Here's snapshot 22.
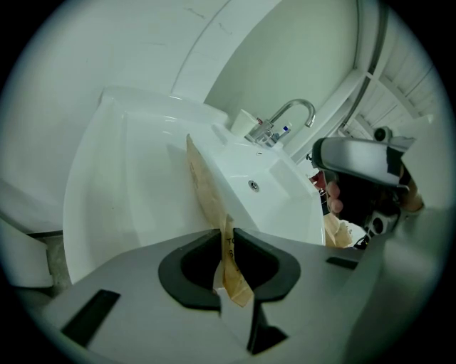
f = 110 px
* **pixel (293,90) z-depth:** 21.7 inches
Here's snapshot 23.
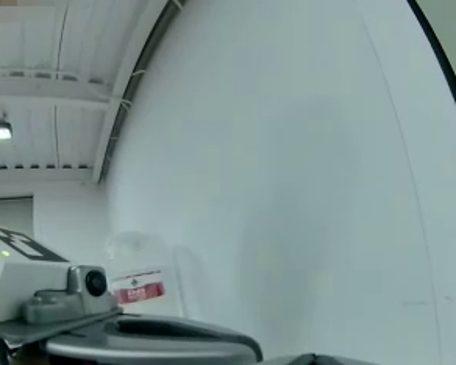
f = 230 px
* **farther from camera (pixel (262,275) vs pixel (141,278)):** pixel (141,278)
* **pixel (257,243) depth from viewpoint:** 22.7 inches
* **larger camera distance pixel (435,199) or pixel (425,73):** pixel (425,73)
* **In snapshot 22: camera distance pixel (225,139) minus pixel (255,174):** -10.0 inches
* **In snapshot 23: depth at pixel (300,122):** 19.7 inches
